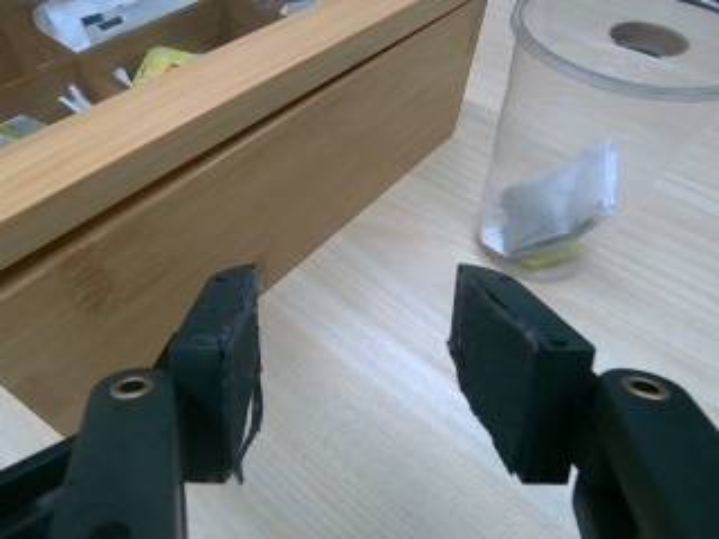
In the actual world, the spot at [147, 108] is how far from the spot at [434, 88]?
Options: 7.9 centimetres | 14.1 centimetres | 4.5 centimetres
14.1 centimetres
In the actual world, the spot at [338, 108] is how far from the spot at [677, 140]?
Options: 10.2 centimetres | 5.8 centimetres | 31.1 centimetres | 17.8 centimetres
10.2 centimetres
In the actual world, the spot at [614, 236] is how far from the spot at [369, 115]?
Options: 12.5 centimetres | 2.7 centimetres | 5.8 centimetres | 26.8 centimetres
12.5 centimetres
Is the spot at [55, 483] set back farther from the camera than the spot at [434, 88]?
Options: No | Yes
No
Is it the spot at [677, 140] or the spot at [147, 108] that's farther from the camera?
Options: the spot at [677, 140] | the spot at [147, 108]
the spot at [677, 140]
